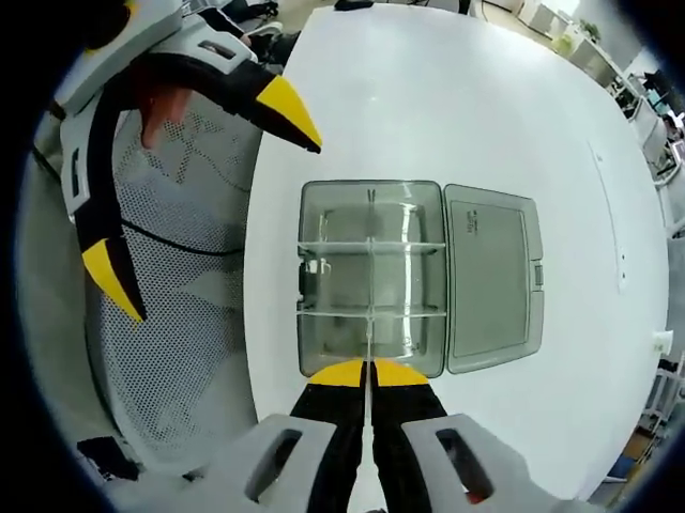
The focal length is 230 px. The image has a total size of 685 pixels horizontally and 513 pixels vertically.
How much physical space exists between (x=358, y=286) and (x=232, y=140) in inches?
9.28

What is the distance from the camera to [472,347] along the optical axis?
0.175 metres

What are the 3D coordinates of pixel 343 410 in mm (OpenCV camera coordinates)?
(-6, 50, 63)

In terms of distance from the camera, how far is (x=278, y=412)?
201 millimetres

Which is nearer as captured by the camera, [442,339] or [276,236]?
[442,339]

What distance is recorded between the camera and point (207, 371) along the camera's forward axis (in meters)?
0.183

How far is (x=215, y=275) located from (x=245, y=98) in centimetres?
19.6

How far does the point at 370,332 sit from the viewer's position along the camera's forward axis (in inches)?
8.12

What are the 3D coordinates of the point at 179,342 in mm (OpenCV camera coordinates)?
(-183, 84, 163)

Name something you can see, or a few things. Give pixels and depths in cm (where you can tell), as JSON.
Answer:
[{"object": "round white table", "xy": [461, 96], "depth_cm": 23.7}, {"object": "clear plastic compartment box", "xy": [368, 278]}, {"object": "thin clear divider", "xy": [367, 344]}]

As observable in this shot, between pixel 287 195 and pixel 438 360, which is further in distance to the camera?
pixel 287 195

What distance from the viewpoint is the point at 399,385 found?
0.079 m

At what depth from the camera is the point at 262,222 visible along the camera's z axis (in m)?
0.226

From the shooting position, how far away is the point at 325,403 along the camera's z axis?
2.61 inches

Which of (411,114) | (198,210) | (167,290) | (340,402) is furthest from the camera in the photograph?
(411,114)

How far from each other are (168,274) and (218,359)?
110 mm

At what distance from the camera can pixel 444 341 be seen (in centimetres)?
16.9

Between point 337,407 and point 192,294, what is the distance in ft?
0.688
